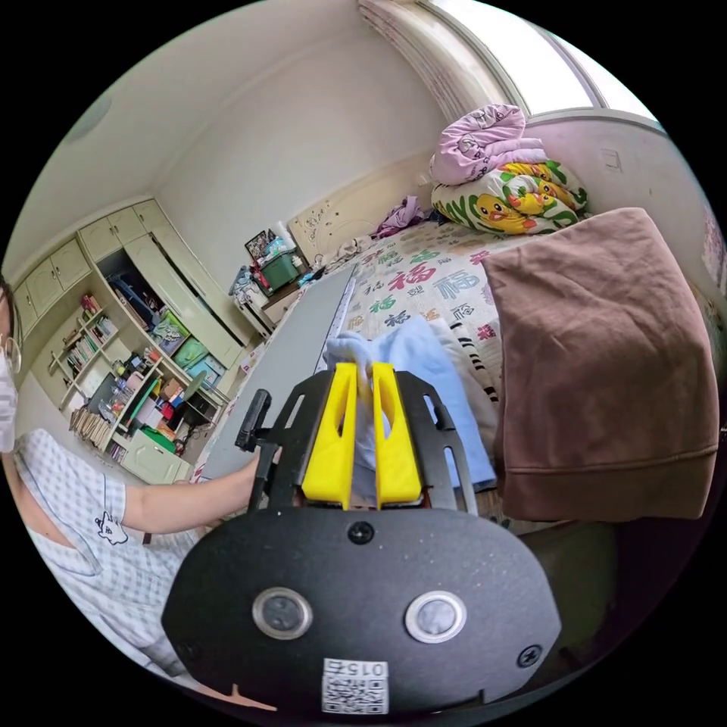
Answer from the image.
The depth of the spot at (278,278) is 8.5 feet.
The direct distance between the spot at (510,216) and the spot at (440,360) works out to 3.2 feet.
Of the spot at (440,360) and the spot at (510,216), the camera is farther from the spot at (510,216).
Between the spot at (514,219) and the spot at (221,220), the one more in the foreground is the spot at (514,219).
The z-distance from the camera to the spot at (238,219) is 7.6 feet.
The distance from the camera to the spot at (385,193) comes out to 6.6 feet.
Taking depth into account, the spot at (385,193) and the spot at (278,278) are 5.7 feet apart.
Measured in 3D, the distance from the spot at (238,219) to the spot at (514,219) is 11.0 feet.
